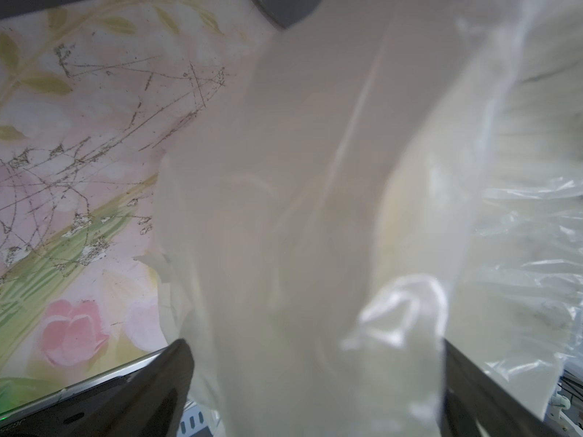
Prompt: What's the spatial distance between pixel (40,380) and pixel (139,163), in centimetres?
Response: It comes to 21.9 centimetres.

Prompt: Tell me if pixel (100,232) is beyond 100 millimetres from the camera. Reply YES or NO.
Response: YES

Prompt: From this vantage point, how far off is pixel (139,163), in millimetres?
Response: Depth: 267 millimetres.

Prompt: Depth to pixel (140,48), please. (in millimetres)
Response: Looks like 255 millimetres.

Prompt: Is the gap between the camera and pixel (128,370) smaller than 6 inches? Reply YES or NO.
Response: NO

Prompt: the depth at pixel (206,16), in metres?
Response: Its depth is about 0.276 metres.

